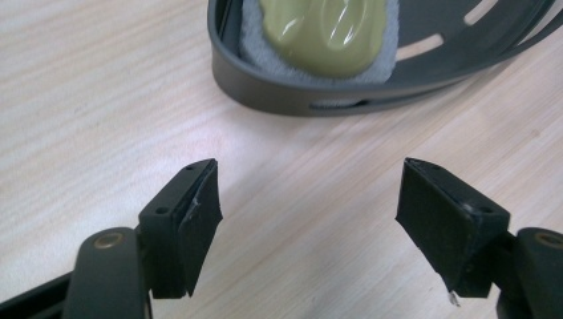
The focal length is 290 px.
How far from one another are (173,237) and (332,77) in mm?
98

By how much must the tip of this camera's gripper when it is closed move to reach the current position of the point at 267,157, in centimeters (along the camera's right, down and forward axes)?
(-1.7, -0.9, 3.7)

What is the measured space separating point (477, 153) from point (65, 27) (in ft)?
0.775

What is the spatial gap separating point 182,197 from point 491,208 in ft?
0.251

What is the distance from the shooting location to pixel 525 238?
63 millimetres

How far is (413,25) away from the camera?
17.8 cm

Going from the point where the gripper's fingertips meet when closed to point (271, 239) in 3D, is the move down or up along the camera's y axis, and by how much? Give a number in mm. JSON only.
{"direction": "down", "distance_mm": 33}

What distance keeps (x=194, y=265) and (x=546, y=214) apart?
21.3 centimetres

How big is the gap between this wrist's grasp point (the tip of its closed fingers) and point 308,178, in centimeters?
3.9

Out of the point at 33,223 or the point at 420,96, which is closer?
the point at 33,223

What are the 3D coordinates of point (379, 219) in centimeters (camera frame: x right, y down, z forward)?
(5.3, 3.3, 15.6)

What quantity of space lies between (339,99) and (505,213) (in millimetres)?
78

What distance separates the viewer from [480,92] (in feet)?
0.593

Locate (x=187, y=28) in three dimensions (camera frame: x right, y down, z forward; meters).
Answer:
(-0.050, -0.070, 0.152)

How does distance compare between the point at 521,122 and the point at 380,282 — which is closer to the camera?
the point at 380,282

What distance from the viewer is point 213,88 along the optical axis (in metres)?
0.150

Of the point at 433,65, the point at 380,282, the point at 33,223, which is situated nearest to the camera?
the point at 33,223

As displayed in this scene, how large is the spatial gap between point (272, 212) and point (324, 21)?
9.1cm

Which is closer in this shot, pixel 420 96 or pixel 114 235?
pixel 114 235

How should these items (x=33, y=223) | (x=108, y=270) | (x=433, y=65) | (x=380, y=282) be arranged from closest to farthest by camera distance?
1. (x=108, y=270)
2. (x=33, y=223)
3. (x=380, y=282)
4. (x=433, y=65)

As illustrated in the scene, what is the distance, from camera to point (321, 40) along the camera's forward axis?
0.121 meters

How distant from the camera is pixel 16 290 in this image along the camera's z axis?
12.2 cm

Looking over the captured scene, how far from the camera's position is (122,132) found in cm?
13.9

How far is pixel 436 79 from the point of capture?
133 mm

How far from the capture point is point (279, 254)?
14.4cm

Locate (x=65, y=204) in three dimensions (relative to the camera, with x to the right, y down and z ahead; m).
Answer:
(-0.098, 0.020, 0.130)

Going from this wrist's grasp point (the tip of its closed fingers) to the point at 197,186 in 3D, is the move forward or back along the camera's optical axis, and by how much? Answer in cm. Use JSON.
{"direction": "back", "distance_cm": 3.1}
